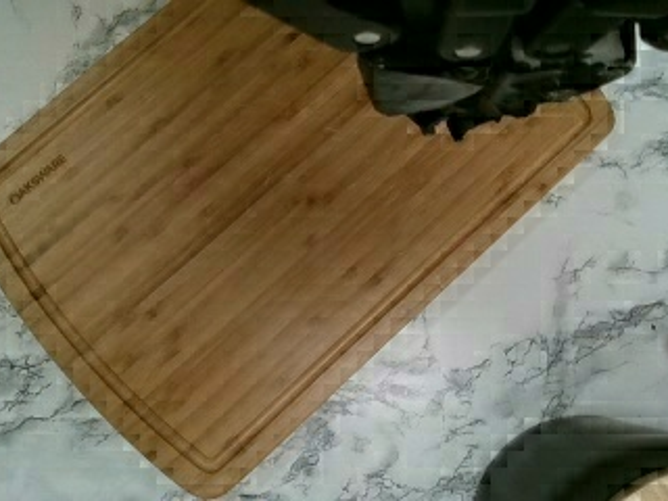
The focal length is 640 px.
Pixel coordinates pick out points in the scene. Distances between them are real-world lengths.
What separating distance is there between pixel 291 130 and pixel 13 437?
28.3 cm

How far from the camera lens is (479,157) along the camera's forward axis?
45.8 cm

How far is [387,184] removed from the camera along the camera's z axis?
0.46 m

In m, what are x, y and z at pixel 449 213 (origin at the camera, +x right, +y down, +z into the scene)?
(0.081, -0.026, 0.452)

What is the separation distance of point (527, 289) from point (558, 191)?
7.7 cm

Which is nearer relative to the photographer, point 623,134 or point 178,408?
point 178,408

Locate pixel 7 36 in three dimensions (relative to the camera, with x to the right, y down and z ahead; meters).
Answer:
(-0.250, -0.164, 0.490)

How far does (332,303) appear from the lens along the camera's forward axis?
44.2 cm

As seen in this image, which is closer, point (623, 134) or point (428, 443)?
point (428, 443)

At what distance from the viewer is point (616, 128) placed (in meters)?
0.48

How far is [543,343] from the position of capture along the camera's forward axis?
17.66 inches

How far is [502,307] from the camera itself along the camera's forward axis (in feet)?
1.48

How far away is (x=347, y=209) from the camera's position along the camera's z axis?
1.486ft

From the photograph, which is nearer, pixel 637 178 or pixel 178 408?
pixel 178 408

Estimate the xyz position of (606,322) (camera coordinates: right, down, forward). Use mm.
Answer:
(189, 50, 453)

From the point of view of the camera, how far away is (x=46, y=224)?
0.46 m

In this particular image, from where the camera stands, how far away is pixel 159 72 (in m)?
0.47

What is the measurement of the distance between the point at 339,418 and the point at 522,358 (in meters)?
0.13

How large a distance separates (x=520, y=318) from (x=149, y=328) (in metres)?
0.26

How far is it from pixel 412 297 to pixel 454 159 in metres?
0.10

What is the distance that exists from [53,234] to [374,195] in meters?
0.23
